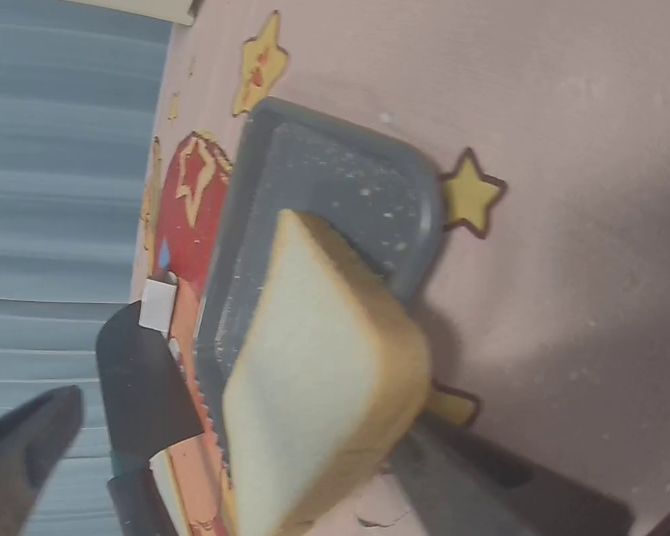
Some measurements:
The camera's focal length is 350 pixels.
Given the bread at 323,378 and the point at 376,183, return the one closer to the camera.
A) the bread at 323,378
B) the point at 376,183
A
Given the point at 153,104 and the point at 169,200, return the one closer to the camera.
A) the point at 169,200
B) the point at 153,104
A
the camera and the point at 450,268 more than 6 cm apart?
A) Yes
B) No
A
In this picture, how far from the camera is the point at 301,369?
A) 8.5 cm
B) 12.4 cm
A
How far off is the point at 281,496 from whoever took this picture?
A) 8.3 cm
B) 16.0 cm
A
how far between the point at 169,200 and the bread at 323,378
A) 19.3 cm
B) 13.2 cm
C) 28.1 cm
C
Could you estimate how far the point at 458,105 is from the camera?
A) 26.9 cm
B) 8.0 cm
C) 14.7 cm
B
